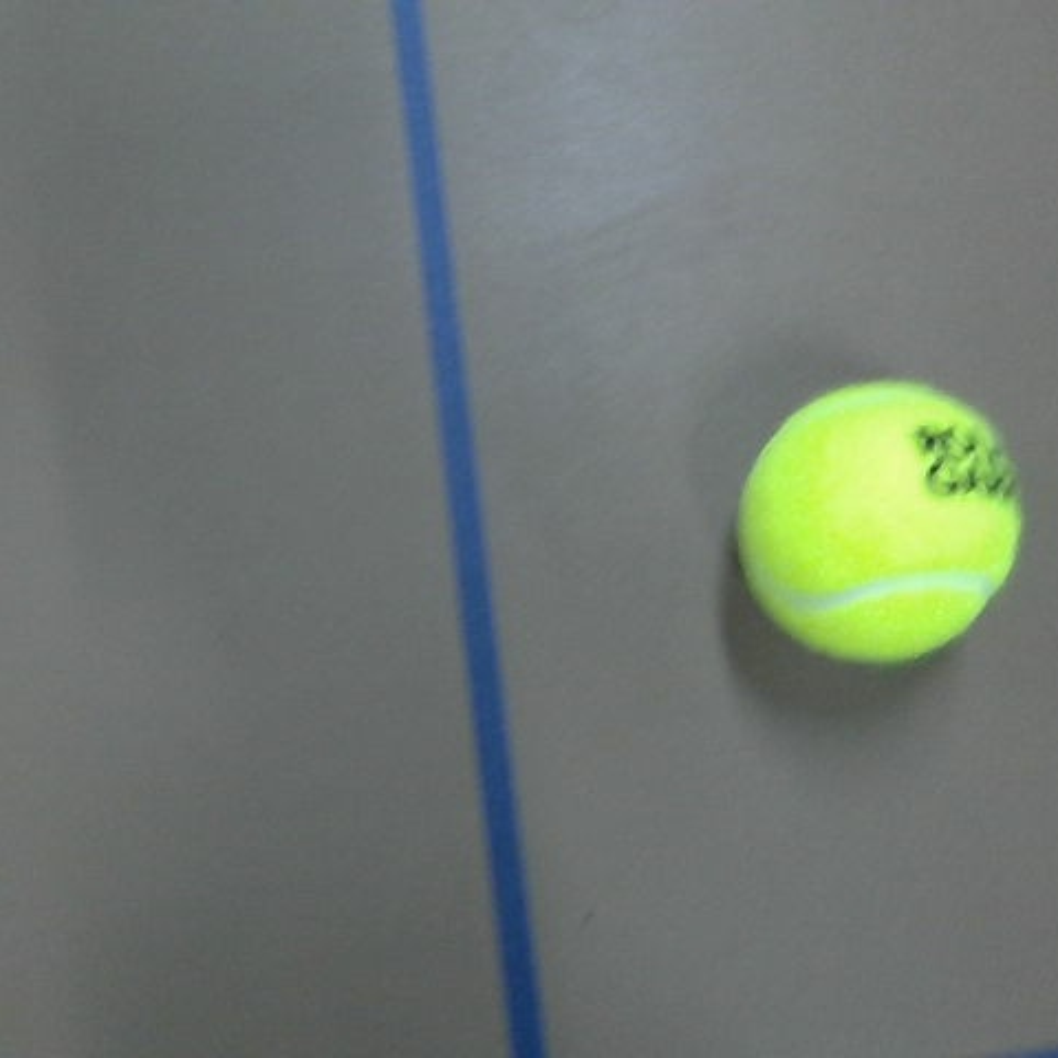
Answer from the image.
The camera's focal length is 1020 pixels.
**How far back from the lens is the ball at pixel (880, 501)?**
About 23.0 cm from the camera.

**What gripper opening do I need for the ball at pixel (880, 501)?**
That'd be about 6.3 cm.

